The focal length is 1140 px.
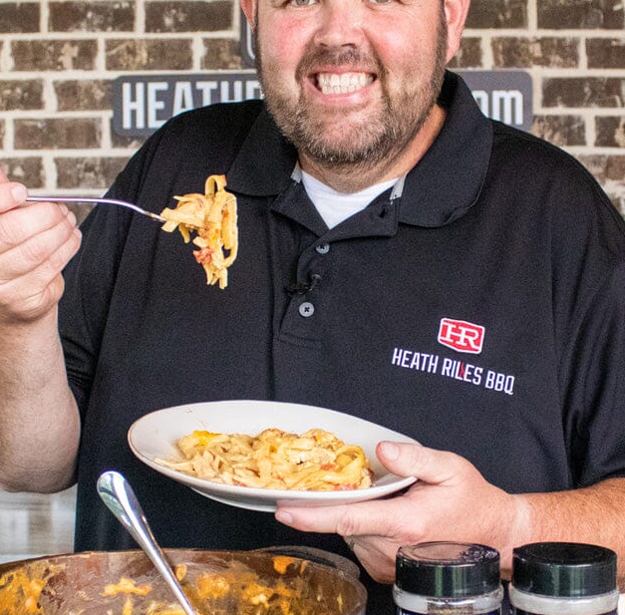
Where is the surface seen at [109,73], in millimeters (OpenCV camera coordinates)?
(-512, -590, 2906)

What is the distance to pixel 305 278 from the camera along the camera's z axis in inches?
66.2

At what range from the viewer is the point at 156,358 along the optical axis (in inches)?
67.6

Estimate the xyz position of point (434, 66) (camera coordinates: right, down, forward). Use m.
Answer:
(0.18, -0.36, 1.71)

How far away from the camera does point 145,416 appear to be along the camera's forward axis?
157 cm

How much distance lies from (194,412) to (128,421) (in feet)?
0.64

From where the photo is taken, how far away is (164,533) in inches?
66.3

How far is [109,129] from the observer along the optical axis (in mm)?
2907

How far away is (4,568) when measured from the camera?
44.5 inches

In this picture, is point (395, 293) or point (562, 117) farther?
point (562, 117)

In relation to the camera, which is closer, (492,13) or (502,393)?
(502,393)

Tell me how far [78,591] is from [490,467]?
668 millimetres

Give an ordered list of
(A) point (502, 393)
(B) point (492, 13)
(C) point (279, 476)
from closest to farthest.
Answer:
(C) point (279, 476), (A) point (502, 393), (B) point (492, 13)

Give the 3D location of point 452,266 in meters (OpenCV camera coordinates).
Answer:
(0.20, -0.06, 1.68)

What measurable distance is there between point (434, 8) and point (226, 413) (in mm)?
669

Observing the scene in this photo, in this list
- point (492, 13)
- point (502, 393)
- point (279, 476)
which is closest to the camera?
point (279, 476)

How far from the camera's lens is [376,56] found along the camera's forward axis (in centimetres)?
164

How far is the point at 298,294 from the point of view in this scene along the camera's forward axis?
1.67 meters

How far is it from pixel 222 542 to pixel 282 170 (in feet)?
1.89

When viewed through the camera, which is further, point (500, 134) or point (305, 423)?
point (500, 134)

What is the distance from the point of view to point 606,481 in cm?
154

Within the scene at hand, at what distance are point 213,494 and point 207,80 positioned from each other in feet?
5.71

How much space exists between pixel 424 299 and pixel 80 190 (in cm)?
149
